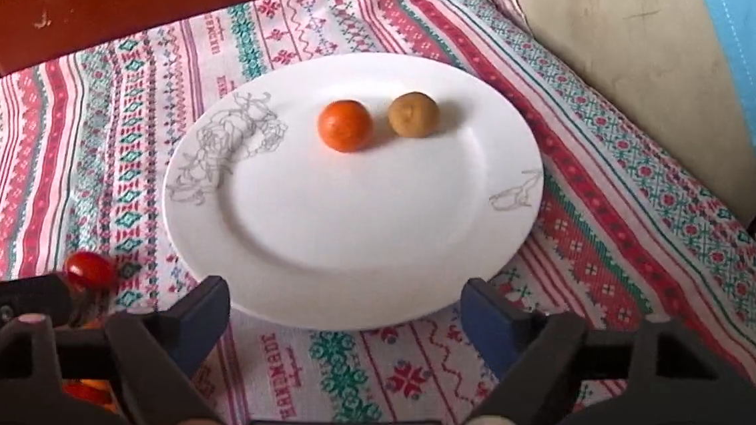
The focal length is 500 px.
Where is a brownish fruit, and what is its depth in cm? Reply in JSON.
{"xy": [414, 115], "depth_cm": 28.0}
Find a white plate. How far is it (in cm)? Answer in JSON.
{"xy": [351, 275], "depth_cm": 22.1}
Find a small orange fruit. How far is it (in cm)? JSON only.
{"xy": [345, 125], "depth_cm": 27.4}
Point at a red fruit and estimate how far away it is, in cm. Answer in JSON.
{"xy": [89, 269], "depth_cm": 22.7}
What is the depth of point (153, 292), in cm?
23.1
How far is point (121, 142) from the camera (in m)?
0.313
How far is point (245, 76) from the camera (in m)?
0.356
